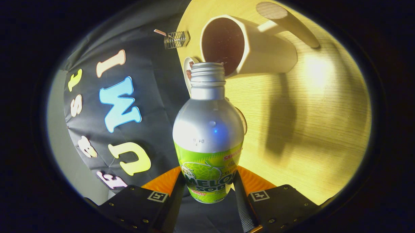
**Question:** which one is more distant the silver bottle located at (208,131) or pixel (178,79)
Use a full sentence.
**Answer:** Ranking the silver bottle located at (208,131) and pixel (178,79) by depth, the farther comes out as pixel (178,79).

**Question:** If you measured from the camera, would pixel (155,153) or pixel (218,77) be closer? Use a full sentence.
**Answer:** Of pixel (218,77) and pixel (155,153), the one nearer the lens is pixel (218,77).

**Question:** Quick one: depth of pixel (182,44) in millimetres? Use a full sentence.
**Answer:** The scene depth at pixel (182,44) is 396mm.

